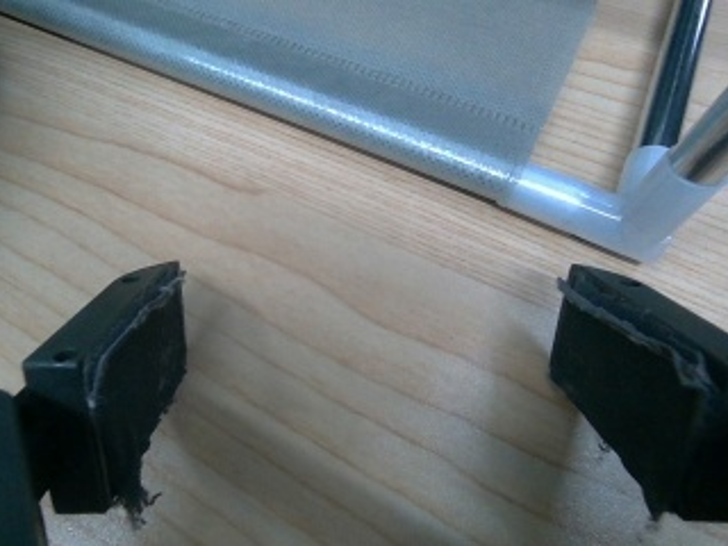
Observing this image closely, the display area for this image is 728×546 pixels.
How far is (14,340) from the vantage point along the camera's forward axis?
0.11m

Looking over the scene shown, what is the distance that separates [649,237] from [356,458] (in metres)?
0.08

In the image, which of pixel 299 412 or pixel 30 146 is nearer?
pixel 299 412

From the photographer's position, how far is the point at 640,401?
75 mm

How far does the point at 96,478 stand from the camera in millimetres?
62

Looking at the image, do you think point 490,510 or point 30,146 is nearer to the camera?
point 490,510

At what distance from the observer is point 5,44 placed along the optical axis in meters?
0.15

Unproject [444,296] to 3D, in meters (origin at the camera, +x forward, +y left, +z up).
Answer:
(0.116, -0.018, -0.005)

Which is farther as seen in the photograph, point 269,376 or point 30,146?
point 30,146

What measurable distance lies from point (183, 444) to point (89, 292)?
46 millimetres

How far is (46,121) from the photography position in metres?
0.14

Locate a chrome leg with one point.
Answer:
(726, 126)

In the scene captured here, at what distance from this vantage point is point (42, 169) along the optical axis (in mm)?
131

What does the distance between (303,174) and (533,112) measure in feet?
0.22

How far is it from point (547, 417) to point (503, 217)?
0.05m

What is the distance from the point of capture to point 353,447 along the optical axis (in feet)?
0.33

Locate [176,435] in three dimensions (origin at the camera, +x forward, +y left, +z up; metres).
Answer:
(0.103, 0.041, -0.035)

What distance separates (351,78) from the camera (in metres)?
0.14
